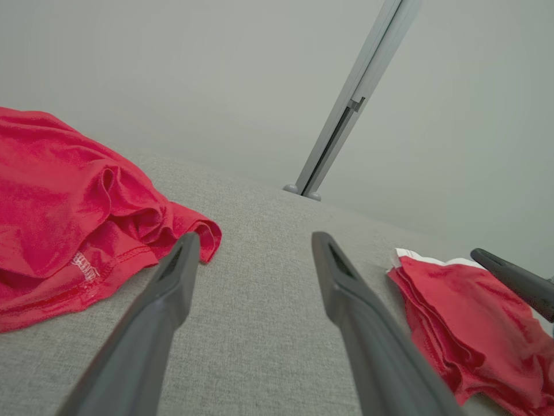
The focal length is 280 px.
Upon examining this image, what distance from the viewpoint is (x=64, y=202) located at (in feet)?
0.62

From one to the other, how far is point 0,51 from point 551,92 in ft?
4.04

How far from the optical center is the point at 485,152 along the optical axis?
29.83 inches

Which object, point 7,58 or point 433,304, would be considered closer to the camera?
point 433,304

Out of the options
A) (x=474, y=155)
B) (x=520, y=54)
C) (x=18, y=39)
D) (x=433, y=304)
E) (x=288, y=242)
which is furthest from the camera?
(x=474, y=155)

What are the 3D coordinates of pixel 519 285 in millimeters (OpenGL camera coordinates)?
(217, -69, -255)

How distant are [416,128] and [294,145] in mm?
297

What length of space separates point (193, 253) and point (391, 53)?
682 mm

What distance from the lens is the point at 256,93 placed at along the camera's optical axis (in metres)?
0.64

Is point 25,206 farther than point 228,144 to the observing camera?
No

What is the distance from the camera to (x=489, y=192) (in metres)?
0.82

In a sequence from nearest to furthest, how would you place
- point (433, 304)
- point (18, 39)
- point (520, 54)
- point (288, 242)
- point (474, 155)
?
point (433, 304) → point (288, 242) → point (18, 39) → point (520, 54) → point (474, 155)

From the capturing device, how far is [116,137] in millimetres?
661

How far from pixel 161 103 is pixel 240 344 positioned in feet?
1.97

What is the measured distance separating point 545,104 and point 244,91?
72.2 cm

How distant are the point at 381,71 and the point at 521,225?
0.70 meters

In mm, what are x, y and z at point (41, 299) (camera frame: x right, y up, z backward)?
(-130, -50, -146)

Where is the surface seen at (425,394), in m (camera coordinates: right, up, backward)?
(0.028, -0.035, -0.053)

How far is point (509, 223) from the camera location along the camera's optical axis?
89.4cm

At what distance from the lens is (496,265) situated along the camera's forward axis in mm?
272

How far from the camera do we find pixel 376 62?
62.7 cm

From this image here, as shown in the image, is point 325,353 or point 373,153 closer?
point 325,353

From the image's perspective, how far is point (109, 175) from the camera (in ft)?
0.69
